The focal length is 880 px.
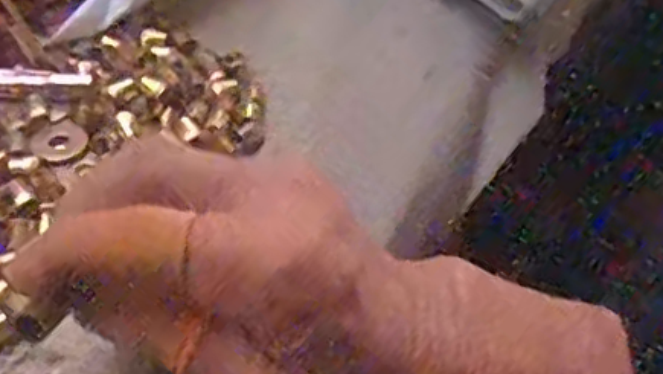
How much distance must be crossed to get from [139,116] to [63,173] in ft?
0.13

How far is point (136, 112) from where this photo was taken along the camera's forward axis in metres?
0.34

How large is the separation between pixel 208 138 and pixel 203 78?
1.30 inches

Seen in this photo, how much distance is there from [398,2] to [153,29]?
10.6 centimetres

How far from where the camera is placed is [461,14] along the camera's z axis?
378 millimetres

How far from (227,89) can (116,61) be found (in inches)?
1.88

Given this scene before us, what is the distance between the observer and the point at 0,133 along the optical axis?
315 mm

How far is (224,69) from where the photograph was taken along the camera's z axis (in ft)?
1.19

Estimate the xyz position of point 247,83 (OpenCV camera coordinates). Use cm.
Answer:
(-3.4, -4.2, 35.6)

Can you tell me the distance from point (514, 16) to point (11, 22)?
0.672 feet

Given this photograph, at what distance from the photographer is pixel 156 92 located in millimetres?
340

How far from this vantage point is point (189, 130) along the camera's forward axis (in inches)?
13.25

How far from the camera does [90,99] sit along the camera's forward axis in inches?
13.05

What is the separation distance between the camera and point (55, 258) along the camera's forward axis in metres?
0.23

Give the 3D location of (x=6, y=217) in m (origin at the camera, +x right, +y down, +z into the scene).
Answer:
(-0.111, 0.010, 0.291)

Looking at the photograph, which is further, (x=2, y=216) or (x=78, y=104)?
(x=78, y=104)

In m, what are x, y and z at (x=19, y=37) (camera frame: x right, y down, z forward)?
(-0.124, -0.060, 0.341)

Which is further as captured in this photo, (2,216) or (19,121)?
(19,121)

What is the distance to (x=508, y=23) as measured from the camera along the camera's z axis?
1.229 ft
